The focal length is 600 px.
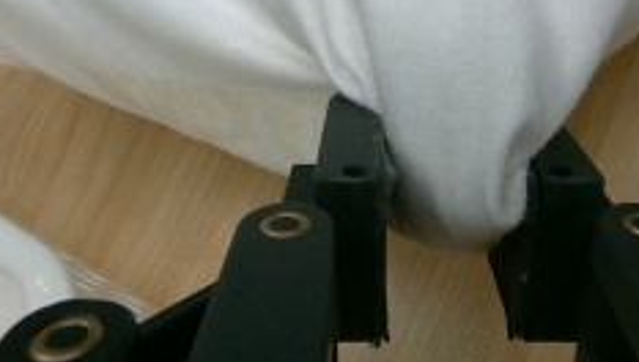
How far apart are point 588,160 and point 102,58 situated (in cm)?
9.4

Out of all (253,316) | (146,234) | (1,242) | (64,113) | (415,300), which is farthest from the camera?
(64,113)

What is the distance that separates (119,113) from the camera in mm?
222

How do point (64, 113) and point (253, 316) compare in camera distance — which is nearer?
point (253, 316)

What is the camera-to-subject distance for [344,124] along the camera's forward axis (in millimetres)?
89

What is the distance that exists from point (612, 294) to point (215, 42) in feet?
0.233

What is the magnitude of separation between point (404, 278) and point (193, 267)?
0.064m

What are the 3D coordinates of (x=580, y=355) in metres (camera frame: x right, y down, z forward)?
(0.035, 0.024, 0.079)

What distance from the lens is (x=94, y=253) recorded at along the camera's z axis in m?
0.196

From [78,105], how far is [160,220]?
7.2 centimetres

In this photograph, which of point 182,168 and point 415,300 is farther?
point 182,168

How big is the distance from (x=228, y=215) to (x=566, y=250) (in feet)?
0.387

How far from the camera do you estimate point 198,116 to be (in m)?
0.129

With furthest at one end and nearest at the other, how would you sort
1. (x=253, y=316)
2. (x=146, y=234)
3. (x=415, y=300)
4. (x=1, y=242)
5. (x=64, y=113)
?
(x=64, y=113) → (x=146, y=234) → (x=415, y=300) → (x=1, y=242) → (x=253, y=316)

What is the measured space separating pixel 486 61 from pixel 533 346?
0.260 ft

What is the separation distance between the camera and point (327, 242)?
70mm

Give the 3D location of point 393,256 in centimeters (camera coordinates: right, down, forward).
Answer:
(1.9, 1.9, 15.3)

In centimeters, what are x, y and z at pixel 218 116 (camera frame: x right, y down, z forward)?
(-2.0, -1.3, 12.5)

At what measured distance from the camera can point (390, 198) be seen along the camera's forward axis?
0.094 m

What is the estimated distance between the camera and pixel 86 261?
0.196 metres

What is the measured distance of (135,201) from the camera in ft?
0.652

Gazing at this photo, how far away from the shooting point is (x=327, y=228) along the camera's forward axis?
0.235 ft

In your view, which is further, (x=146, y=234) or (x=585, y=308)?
(x=146, y=234)
